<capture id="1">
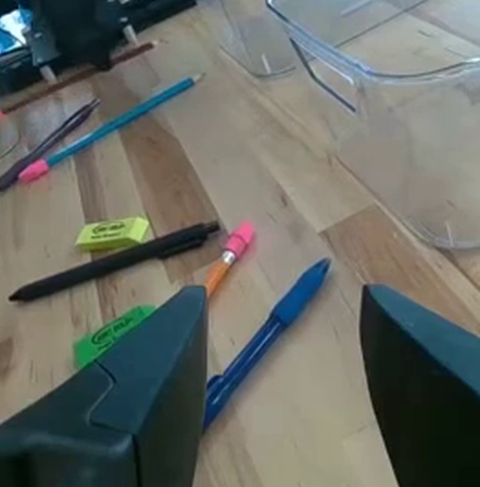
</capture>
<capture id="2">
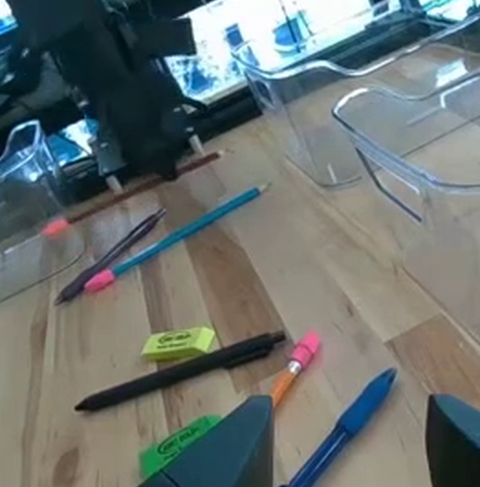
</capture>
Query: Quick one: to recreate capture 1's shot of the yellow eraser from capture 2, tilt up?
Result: no
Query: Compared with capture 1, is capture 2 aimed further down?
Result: no
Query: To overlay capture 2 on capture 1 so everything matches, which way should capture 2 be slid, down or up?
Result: up
